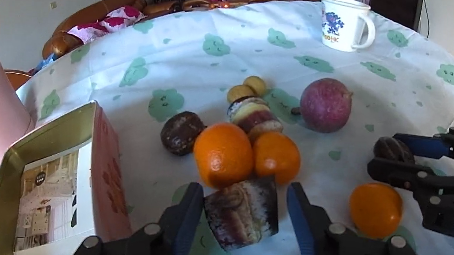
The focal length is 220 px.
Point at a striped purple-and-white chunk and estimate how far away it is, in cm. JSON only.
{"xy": [240, 214], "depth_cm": 10.2}
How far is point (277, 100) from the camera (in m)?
0.234
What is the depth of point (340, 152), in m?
0.177
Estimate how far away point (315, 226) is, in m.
0.078
